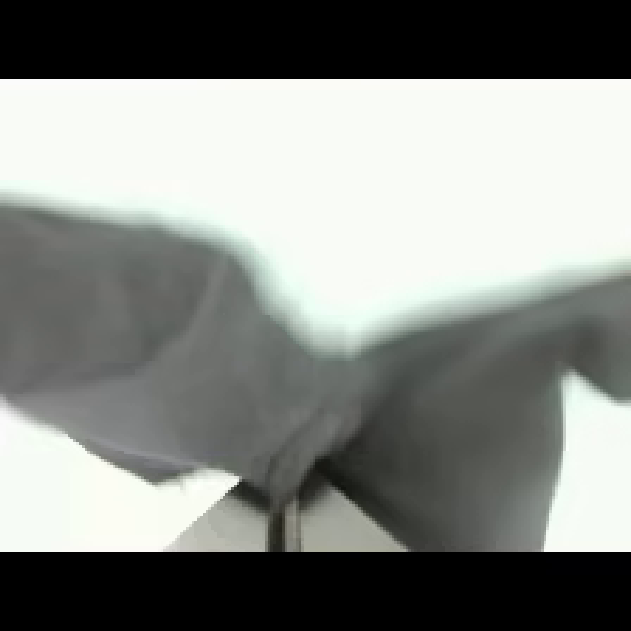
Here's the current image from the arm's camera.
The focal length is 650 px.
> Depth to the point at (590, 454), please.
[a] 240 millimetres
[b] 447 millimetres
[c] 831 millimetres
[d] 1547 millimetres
[a]
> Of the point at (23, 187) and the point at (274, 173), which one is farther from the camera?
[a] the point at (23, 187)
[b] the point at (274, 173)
[a]
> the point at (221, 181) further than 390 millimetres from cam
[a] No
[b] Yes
[a]
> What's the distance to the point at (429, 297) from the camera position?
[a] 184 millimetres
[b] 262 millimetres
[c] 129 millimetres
[b]
